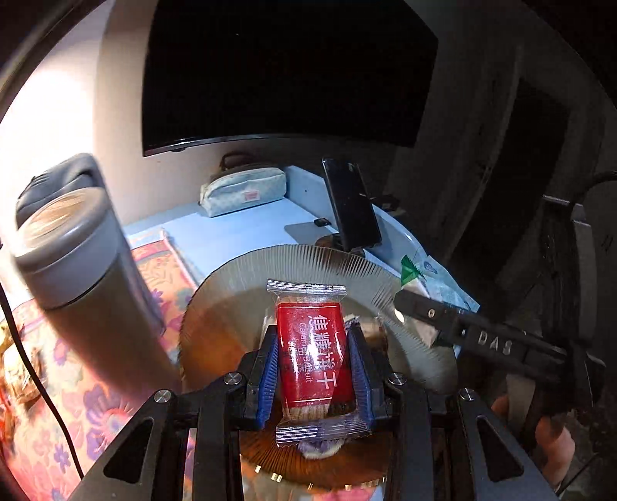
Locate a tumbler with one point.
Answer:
(76,262)

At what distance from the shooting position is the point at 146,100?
0.21 meters

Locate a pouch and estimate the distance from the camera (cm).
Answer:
(244, 191), 45.2 cm

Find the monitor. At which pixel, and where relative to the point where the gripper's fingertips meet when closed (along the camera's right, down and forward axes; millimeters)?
[289,68], offset (-37, -412, 190)

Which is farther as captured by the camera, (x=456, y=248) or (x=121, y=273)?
(x=456, y=248)

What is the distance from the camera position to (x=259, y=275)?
11.06 inches

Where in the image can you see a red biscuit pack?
(314, 355)

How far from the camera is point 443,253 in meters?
1.52

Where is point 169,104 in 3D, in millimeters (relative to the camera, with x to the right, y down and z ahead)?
(-208, -247, 240)

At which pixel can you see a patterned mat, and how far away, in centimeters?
(154,270), 29.7 centimeters

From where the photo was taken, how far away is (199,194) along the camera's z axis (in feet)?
1.56

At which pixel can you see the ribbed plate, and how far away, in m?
(308, 265), 0.309 m

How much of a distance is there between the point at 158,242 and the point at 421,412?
42.1 cm

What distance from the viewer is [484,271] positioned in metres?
1.54

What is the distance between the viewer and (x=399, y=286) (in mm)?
280

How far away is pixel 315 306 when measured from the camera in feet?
0.41

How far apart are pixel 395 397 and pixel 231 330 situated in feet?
0.68

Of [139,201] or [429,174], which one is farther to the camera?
[429,174]

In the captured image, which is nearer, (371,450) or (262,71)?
(371,450)

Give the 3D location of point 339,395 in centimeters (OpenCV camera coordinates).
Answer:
(1.5, 6.0, 10.4)

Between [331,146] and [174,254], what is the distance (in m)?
0.56

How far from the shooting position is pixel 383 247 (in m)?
0.41

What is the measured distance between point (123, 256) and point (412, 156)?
1241mm
